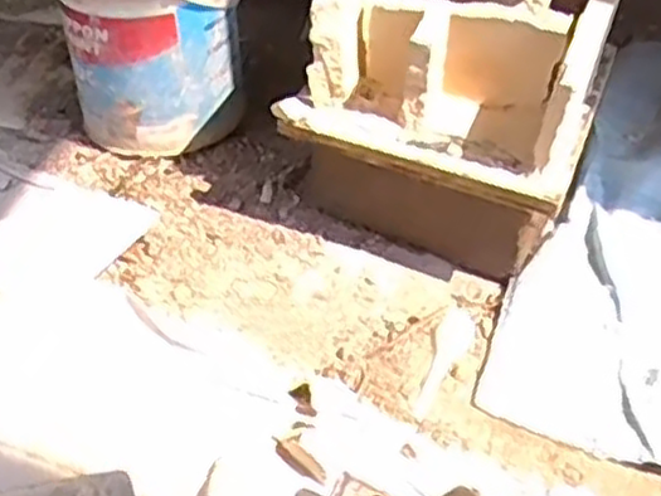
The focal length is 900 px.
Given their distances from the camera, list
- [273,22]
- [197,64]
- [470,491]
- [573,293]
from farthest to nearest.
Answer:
[273,22] → [197,64] → [573,293] → [470,491]

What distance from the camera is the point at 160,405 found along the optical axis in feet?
2.276

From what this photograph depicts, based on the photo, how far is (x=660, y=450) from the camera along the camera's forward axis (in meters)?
0.676

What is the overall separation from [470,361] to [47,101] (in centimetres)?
55.2

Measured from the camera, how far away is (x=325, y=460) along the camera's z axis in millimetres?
645

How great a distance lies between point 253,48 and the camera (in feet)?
3.534

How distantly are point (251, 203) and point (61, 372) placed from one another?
0.246m

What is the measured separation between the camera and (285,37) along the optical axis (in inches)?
42.62

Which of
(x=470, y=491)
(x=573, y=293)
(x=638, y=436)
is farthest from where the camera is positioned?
(x=573, y=293)

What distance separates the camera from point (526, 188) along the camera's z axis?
2.291 feet

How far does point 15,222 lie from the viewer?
2.676 ft

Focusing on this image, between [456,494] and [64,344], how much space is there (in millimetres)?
334

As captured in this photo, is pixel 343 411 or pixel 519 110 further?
pixel 519 110

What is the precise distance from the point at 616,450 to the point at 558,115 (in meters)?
0.250

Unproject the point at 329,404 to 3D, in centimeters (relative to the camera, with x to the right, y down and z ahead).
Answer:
(-0.1, 11.8, 68.1)

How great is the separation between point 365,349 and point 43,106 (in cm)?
47.8

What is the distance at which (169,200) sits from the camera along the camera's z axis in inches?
33.70

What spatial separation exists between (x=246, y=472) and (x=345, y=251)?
0.234 m

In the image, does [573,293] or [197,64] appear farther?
[197,64]

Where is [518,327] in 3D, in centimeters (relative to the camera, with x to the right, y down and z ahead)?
(15.1, 6.4, 73.6)

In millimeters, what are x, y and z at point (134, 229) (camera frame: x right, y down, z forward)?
(-180, -17, 814)

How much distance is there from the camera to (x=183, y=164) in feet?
2.930

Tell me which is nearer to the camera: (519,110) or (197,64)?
(519,110)
